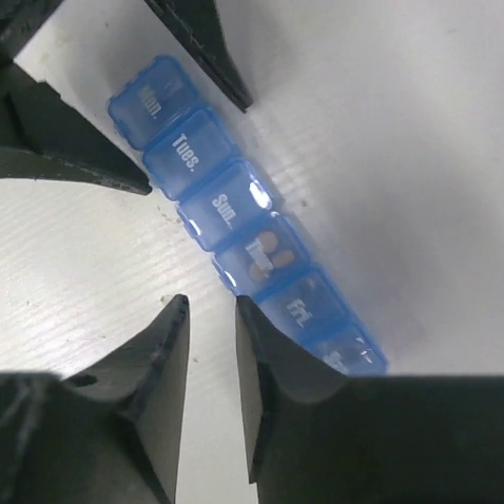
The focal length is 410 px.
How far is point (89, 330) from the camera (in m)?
0.23
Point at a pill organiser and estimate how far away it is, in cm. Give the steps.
Location: (192, 160)
Edge pixels: (212, 256), (278, 210)
Size in pixels = √((278 - 212)² + (256 - 210)²) = 80 px
Actual size ≈ 3.7 cm
Depth = focal length · actual size / size in pixels = 410 · 3.7 / 80 = 19.0 cm
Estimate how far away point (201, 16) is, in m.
0.13
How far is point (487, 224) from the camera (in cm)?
17.5
